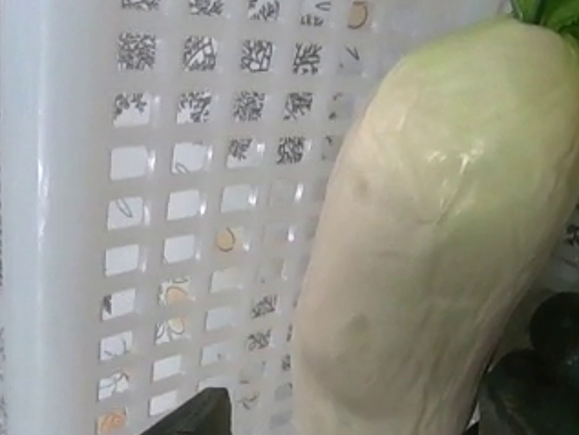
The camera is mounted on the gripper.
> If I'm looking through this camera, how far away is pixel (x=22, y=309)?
146 mm
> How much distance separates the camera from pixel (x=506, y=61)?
136 mm
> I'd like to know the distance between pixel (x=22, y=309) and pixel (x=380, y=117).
81 mm
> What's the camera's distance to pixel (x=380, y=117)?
146 mm
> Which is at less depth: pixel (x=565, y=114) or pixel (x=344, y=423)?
Pixel (x=565, y=114)
